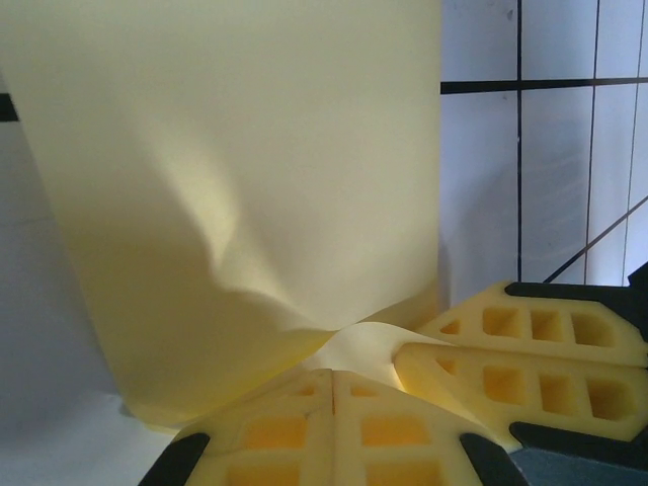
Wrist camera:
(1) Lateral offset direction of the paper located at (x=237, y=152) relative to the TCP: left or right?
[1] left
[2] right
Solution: [1] left
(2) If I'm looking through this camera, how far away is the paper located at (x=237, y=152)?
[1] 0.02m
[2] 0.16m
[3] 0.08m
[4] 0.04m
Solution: [3] 0.08m
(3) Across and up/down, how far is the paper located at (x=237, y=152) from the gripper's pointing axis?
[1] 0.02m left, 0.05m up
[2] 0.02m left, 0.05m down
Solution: [1] 0.02m left, 0.05m up
